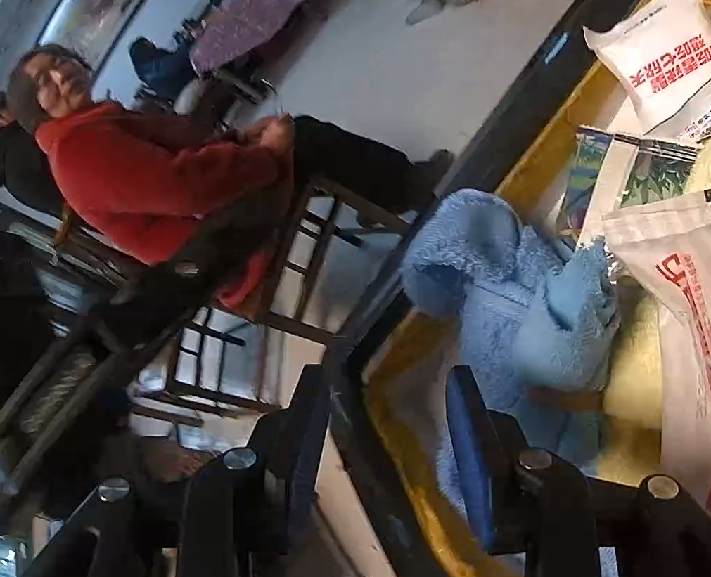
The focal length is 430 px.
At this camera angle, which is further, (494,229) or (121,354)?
(494,229)

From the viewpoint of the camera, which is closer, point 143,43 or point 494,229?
point 494,229

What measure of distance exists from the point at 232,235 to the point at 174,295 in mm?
29

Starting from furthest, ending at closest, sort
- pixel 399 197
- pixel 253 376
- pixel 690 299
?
pixel 253 376, pixel 399 197, pixel 690 299

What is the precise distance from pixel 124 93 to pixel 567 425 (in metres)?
5.255

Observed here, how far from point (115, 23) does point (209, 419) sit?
171.34 inches

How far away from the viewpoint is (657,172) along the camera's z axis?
0.478ft

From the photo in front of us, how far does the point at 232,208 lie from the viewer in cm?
14.4

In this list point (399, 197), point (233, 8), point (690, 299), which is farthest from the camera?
point (233, 8)

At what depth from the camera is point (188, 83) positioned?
121.83 inches

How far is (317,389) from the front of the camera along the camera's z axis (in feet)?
0.353

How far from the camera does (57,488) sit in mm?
110

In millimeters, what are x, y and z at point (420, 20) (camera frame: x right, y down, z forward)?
(312, -1367, 1894)

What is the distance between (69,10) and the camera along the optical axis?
3.300 meters

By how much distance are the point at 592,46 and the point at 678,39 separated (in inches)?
1.84

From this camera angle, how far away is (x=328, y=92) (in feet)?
7.774

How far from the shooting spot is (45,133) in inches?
28.32

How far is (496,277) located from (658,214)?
7.1 cm

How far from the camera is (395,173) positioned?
1237mm

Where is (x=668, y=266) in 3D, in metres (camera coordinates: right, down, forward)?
(0.090, -0.005, 0.101)

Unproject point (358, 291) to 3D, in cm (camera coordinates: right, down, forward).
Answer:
(0.9, 1.0, 149.0)

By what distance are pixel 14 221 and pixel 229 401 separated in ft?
11.708

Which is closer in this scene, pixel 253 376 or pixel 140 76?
pixel 253 376
